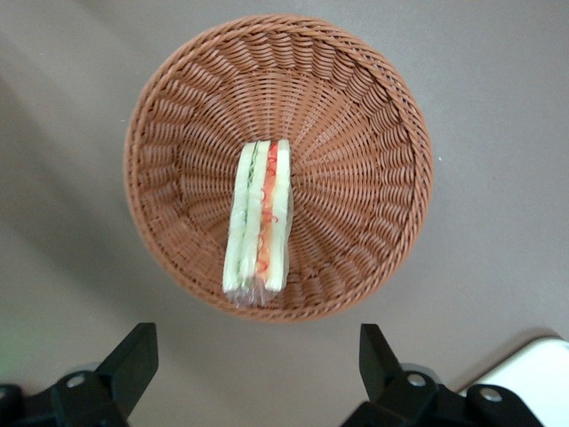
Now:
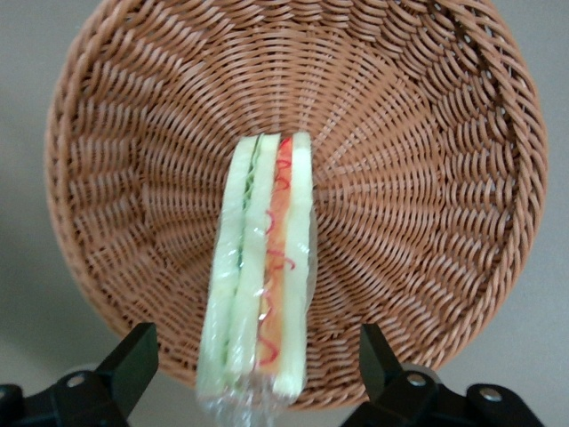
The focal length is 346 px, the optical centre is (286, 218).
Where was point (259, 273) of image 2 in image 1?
[257, 224]
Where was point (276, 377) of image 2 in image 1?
[267, 280]
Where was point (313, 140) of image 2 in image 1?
[291, 144]
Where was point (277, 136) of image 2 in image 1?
[268, 142]
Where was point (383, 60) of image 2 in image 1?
[336, 90]
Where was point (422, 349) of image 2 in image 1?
[364, 277]
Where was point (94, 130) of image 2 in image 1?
[153, 141]
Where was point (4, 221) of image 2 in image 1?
[86, 202]
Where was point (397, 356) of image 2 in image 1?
[350, 284]
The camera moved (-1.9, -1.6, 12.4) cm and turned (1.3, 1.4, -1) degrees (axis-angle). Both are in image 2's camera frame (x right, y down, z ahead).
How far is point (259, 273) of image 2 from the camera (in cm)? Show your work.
Same point in image 1: (257, 224)
Lens distortion: small
Without the rotation = (257, 224) rotated by (-1.3, -1.4, 1) degrees = (248, 231)
Shift in y = 231 − 273 = -42 px
Pixels from centre = 231 − 218 = 13 px
Depth = (focal length × move down − pixels from centre × move ahead) / shift = (346 × (-1.6) − 13 × 12.4) / (-42) = (-553.6 − 161.2) / (-42) = -714.8 / (-42) = 17.0 cm
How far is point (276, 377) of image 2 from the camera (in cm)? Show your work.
Same point in image 1: (267, 280)
Lens distortion: small
Without the rotation = (267, 280) rotated by (-1.3, -1.4, 1) degrees = (257, 288)
Shift in y = 288 − 377 = -89 px
Pixels from centre = 288 − 218 = 70 px
Depth = (focal length × move down − pixels from centre × move ahead) / shift = (346 × (-1.6) − 70 × 12.4) / (-89) = (-553.6 − 868) / (-89) = -1421.6 / (-89) = 16.0 cm
